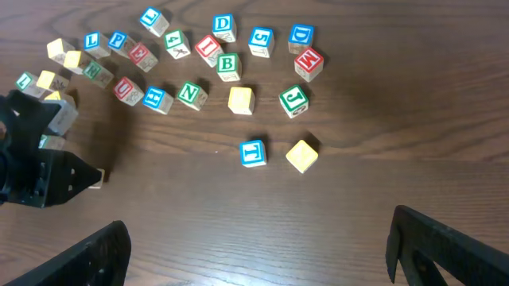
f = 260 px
Looking down the gripper's axis, the fingertips are behind the blue block at pixel x=254, y=152 by 23 centimetres.
Measured at the fingertips, my distance to the yellow block at pixel x=302, y=156 is 24 centimetres.
